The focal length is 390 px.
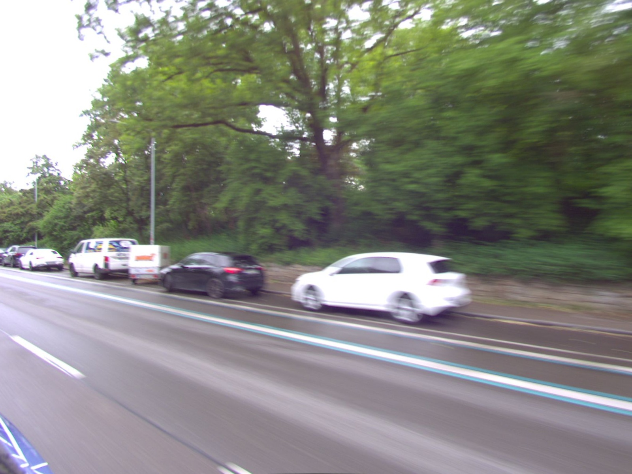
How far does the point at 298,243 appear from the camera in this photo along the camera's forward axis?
19023 millimetres

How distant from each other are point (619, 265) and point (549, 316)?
2031 millimetres

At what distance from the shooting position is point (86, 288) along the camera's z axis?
16.1 metres

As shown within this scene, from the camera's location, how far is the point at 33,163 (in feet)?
166

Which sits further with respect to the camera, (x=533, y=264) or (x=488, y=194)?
(x=488, y=194)

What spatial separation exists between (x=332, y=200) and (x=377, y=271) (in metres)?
8.87

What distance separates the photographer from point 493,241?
13653 mm

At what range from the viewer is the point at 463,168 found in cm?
1122

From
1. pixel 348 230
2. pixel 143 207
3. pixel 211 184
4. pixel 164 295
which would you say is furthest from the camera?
pixel 143 207

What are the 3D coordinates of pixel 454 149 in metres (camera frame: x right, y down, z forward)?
(3.91, -2.42, 11.12)

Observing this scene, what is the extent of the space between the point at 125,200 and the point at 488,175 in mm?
24732

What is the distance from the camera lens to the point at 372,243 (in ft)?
50.4

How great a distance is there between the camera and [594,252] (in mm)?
9460

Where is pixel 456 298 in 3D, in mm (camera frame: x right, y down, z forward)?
(2968, 1269, 8306)

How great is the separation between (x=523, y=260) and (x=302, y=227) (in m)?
8.86

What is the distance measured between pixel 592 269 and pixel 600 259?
0.65 m

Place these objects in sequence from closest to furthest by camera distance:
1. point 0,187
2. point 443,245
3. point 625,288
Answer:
point 625,288 → point 443,245 → point 0,187

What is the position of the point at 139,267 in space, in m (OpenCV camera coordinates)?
(-7.32, 1.22, 16.41)

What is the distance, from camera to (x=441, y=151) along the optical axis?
11.3m

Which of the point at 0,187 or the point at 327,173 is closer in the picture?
the point at 327,173

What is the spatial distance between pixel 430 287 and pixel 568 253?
4671mm

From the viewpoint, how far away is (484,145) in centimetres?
1076

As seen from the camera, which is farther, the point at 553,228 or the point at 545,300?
the point at 553,228
